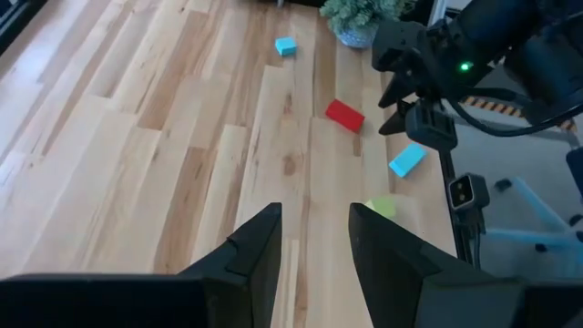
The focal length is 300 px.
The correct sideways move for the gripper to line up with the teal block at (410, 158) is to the right.
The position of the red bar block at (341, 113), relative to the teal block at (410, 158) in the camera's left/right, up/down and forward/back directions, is 10.6 cm to the left, 7.6 cm up and 2.8 cm forward.
